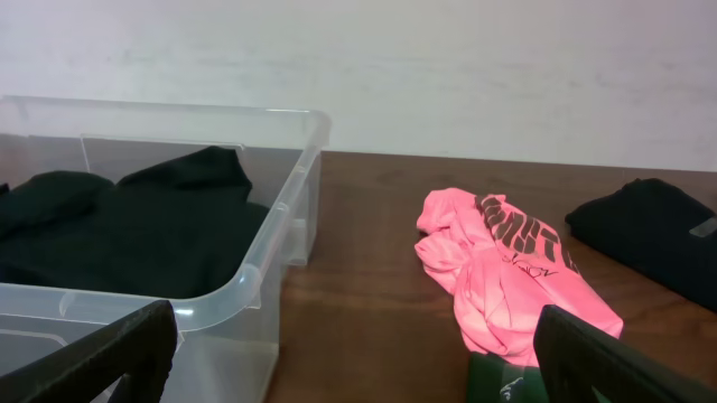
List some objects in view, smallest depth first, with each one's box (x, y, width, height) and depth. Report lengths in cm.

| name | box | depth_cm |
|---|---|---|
| clear plastic bin | [0, 96, 330, 307] | 18.7 |
| dark green cloth | [466, 353, 83, 50] | 23.9 |
| black cloth | [0, 147, 268, 152] | 31.2 |
| pink shirt | [416, 188, 207, 178] | 31.6 |
| black cloth | [566, 179, 151, 132] | 37.4 |

